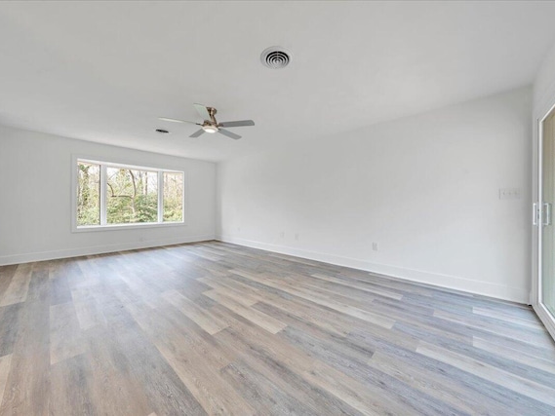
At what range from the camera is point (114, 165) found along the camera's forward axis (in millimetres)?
5100

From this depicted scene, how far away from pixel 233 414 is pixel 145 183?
575cm

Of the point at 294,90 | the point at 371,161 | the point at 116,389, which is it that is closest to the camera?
the point at 116,389

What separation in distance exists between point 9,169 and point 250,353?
5.21m

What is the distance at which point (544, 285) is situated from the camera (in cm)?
220

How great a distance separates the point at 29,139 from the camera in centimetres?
402

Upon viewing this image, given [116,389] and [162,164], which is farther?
[162,164]

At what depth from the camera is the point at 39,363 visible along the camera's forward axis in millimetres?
1516

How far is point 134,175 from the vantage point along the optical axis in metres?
5.48

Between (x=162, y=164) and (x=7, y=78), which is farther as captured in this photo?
(x=162, y=164)

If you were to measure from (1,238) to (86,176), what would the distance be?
1650 mm

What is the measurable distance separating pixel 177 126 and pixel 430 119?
149 inches

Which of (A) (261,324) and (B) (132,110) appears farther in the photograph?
(B) (132,110)

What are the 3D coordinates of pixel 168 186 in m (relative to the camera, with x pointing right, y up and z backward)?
(-2.97, 0.59, -6.08)

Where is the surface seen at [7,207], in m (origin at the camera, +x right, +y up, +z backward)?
(-4.62, 0.02, -3.83)

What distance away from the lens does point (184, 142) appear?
463 centimetres

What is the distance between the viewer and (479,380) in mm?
1397

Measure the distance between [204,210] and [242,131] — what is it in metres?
3.48

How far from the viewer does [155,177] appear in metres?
5.83

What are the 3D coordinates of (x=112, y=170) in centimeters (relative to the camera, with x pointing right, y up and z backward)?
(-379, 86, -514)

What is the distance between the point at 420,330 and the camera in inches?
76.2

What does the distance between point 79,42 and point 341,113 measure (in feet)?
9.41

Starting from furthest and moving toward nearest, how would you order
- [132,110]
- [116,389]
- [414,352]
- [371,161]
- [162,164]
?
[162,164] → [371,161] → [132,110] → [414,352] → [116,389]
